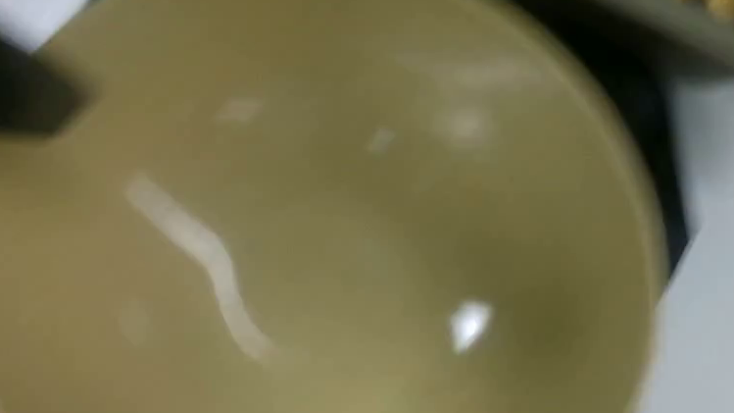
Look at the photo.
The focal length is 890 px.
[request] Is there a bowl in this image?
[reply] yes
